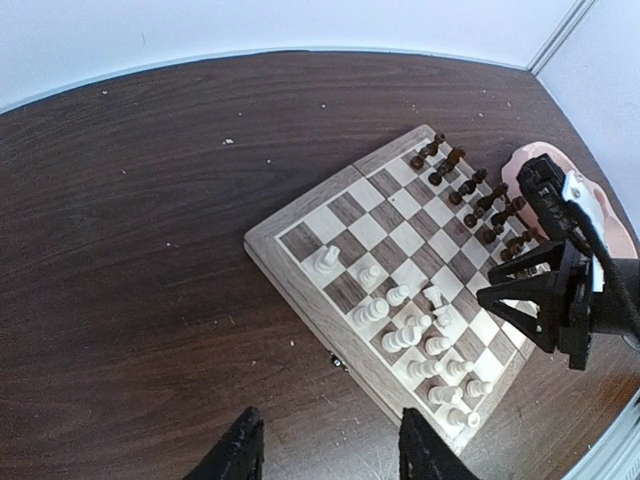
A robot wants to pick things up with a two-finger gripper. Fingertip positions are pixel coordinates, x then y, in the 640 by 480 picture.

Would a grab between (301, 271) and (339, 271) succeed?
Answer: No

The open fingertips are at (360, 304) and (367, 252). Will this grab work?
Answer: No

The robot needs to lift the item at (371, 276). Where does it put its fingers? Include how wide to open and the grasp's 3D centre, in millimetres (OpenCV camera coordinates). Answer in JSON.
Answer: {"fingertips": [[348, 278], [383, 274]], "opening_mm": 34, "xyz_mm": [34, 24, 302]}

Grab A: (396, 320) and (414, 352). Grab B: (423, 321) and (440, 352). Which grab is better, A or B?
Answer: A

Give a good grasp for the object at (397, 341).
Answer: [[384, 355], [424, 312]]

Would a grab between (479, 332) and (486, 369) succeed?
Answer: No

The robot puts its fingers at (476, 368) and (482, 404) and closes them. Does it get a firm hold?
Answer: Yes

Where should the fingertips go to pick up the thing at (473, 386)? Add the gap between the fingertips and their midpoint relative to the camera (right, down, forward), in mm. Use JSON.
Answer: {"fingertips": [[474, 369], [475, 407]], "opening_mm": 37, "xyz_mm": [138, 131, 281]}

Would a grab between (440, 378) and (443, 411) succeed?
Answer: Yes

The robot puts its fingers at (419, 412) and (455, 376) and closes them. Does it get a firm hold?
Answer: Yes

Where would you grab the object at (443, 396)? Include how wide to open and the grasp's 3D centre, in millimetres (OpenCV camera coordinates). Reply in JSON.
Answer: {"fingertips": [[418, 407], [459, 382]], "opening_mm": 48, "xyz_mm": [97, 128, 268]}

